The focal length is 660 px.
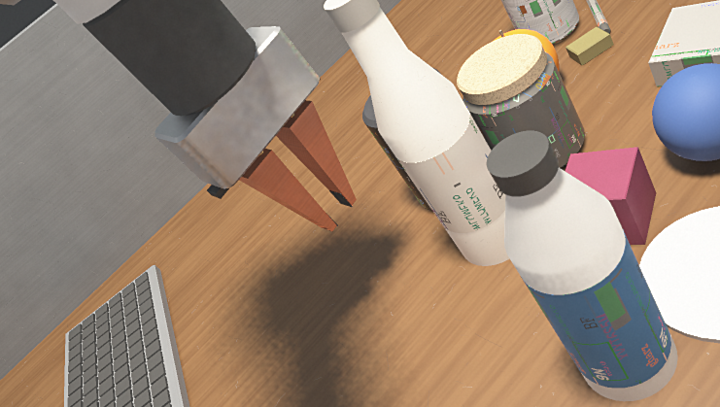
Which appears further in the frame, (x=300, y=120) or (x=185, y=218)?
(x=185, y=218)

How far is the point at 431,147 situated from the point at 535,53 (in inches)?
4.97

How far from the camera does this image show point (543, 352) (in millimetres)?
431

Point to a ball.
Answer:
(705, 112)

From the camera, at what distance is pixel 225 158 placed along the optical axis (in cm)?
41.4

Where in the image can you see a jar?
[520,94]

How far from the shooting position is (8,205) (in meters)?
0.76

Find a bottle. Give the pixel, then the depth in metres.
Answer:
(425,127), 0.428 metres

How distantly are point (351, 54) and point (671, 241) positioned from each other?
58.9 cm

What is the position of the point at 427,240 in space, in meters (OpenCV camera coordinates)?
(0.058, 0.032, 0.569)

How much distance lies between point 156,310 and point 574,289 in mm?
500

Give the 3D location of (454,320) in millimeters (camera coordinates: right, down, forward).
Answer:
(70, 86, 491)

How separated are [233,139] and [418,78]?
0.404 feet

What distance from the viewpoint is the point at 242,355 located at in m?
0.59

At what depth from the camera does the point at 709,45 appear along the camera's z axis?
1.668ft

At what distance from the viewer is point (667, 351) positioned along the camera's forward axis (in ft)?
1.20

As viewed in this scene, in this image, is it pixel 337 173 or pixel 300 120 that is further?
pixel 337 173

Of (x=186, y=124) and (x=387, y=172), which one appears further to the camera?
(x=387, y=172)

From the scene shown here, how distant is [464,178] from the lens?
456mm

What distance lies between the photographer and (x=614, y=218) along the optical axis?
1.037 ft
